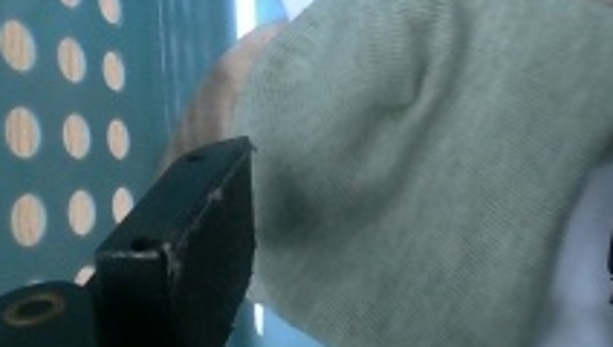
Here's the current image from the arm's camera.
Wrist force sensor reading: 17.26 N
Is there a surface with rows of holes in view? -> Yes, there is.
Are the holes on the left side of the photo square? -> No, they are rounded.
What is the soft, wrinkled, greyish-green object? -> It is a piece of greyish-green fabric, possibly a garment.
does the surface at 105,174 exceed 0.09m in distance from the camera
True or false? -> true
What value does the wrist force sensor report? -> 17.26 N
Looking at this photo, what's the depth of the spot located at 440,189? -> 0.111m
